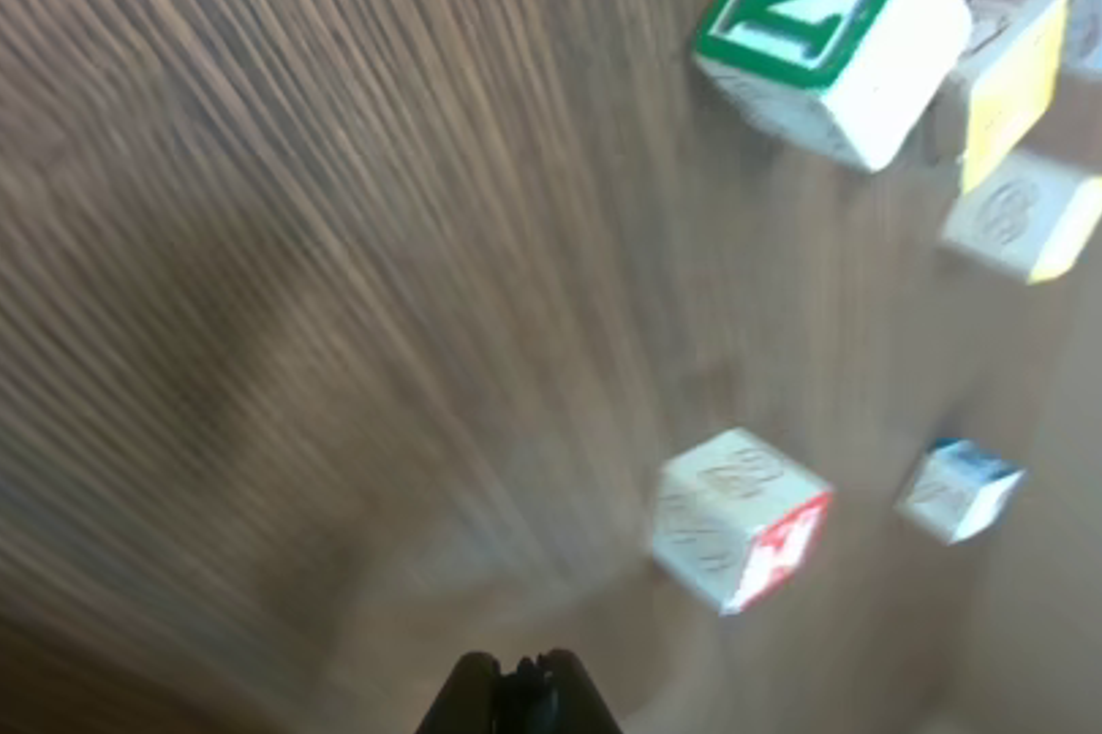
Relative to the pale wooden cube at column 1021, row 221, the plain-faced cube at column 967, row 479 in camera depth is farther.
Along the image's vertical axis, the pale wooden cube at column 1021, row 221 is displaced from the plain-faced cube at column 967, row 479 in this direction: up.
